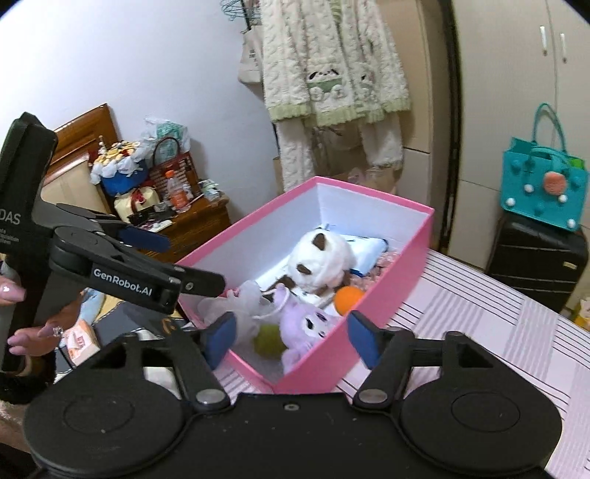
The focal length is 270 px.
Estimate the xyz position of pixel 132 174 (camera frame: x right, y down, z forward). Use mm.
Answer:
(-618, -324, 911)

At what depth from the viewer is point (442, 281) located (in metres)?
0.359

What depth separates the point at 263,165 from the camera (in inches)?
58.75

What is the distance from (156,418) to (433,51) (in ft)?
4.110

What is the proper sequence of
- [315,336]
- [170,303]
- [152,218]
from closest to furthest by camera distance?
[170,303]
[315,336]
[152,218]

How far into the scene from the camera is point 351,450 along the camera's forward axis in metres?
0.040

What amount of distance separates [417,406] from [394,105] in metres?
1.066

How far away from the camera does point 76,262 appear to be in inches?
4.24

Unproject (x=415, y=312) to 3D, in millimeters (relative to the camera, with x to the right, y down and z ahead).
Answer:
(163, 73, 331)

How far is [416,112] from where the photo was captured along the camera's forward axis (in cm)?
95.2

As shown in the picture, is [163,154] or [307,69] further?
[163,154]

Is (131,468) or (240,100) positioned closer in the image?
(131,468)

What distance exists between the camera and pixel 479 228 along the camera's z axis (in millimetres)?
915

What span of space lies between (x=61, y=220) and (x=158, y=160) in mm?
1072

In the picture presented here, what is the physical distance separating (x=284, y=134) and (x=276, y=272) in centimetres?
61.7

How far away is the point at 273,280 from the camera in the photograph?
414 mm

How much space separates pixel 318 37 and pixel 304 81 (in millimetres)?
175

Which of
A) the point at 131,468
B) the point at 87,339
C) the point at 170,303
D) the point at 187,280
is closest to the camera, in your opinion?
the point at 131,468

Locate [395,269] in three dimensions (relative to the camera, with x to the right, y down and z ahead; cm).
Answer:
(10.7, 1.3, 26.6)

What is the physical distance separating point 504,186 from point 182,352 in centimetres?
89.1

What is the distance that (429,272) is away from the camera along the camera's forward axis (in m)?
0.378

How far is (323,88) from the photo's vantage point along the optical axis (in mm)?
753
